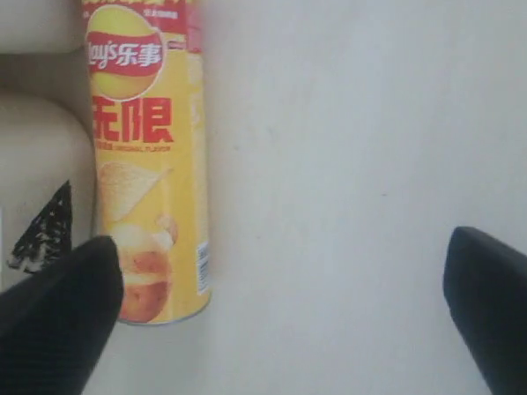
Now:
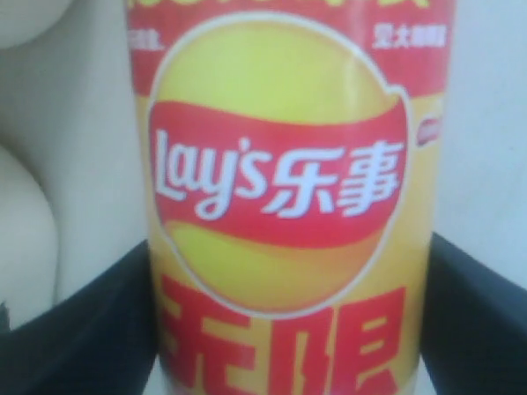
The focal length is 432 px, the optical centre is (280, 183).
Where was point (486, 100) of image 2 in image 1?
[283, 52]
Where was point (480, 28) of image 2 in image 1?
[273, 20]
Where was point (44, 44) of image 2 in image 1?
[76, 60]
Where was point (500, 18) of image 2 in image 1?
[279, 14]
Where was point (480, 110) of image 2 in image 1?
[282, 57]
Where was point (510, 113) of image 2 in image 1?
[295, 56]
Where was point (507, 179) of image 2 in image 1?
[301, 89]
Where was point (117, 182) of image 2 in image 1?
hidden
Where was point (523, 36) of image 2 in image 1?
[291, 20]
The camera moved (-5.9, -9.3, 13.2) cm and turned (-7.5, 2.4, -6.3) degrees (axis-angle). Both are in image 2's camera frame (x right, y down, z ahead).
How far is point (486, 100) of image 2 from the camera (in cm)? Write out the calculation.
In image 1: (283, 52)
Lens distortion: small
With the camera's turn undone = (283, 52) rotated by (7.5, -2.4, 6.3) degrees = (283, -12)
Parallax in x = 283 - 486 = -203 px
Pixels from centre = 283 - 280 = 3 px
Depth = (focal length * move right - pixels from centre * move ahead) / parallax = (432 * (-5.9) - 3 * 13.2) / (-203) = (-2548.8 - 39.6) / (-203) = -2588.4 / (-203) = 12.8 cm
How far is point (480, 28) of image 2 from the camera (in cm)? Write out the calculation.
In image 1: (273, 20)
Lens distortion: small
With the camera's turn undone = (273, 20) rotated by (7.5, -2.4, 6.3) degrees = (276, -49)
Parallax in x = 276 - 480 = -204 px
Pixels from centre = 276 - 280 = -4 px
Depth = (focal length * move right - pixels from centre * move ahead) / parallax = (432 * (-5.9) - (-4) * 13.2) / (-204) = (-2548.8 - (-52.8)) / (-204) = -2496 / (-204) = 12.2 cm
